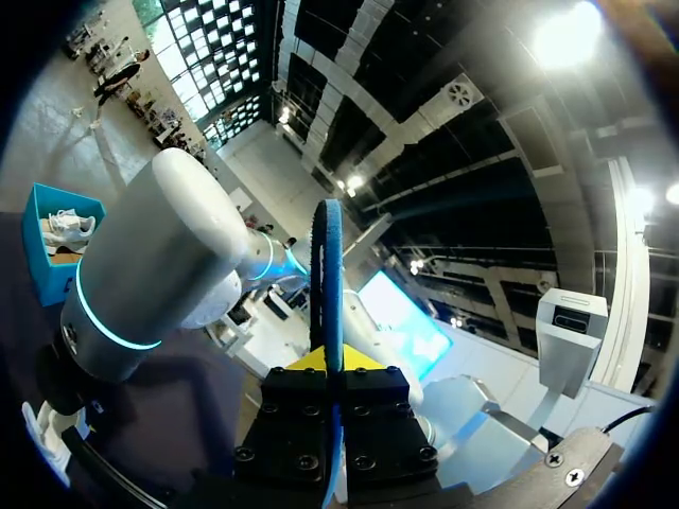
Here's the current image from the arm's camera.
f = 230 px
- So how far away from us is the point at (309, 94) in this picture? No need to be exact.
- Around 519 cm
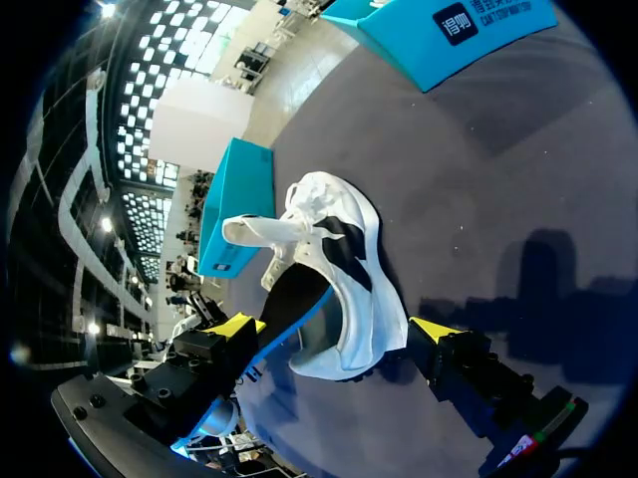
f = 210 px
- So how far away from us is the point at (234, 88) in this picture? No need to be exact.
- Around 464 cm
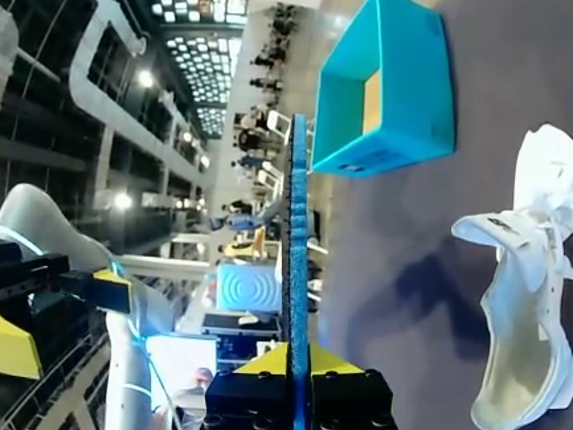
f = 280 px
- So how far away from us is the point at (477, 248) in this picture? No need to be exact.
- Around 31 cm
